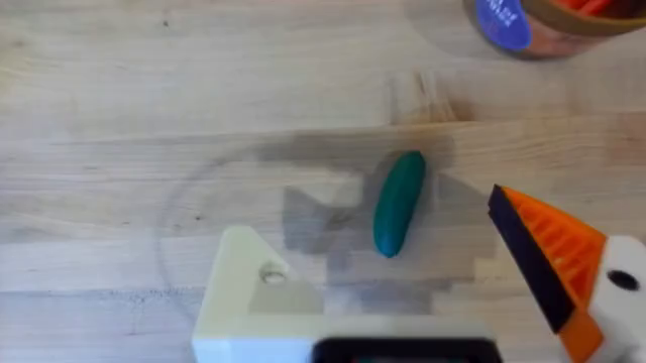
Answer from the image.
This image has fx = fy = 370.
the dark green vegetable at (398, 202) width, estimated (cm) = 3.1
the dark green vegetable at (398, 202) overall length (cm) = 8.9
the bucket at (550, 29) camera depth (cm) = 24.8
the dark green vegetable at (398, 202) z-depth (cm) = 29.2
